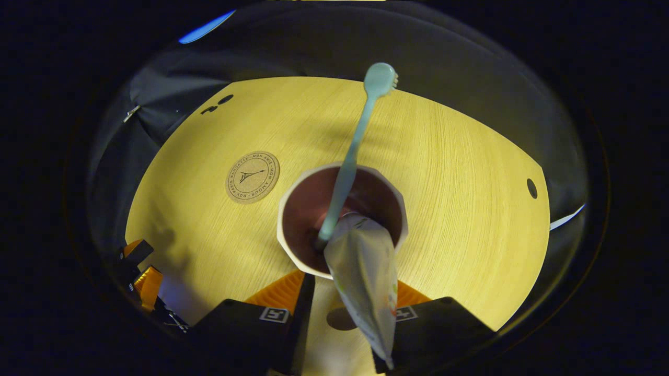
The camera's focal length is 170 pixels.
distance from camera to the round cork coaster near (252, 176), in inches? Around 8.6in.
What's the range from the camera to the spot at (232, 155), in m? Around 0.241m.
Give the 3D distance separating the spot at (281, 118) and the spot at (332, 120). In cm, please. Around 9.7cm.
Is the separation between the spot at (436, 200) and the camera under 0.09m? No.
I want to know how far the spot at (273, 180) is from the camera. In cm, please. Around 21.2cm.
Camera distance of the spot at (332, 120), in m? Around 0.256m.
